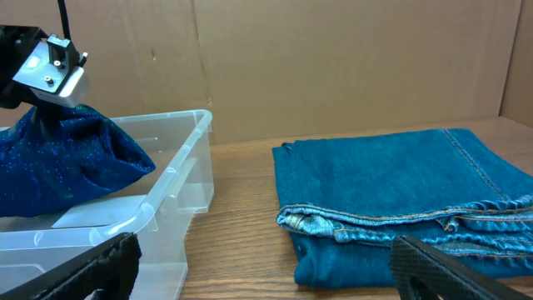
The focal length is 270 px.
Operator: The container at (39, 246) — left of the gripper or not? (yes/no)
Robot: yes
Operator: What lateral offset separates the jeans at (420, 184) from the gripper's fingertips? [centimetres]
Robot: right 19.3 centimetres
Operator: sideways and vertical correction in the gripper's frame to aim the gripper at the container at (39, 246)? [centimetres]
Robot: left 15.9 centimetres, down 7.0 centimetres
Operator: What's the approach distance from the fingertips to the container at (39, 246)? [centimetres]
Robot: approx. 7.0 centimetres
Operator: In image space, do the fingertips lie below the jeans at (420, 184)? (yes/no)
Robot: yes
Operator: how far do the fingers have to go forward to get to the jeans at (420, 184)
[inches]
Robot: approx. 8.4 inches
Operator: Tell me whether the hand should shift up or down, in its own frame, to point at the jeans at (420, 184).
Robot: down
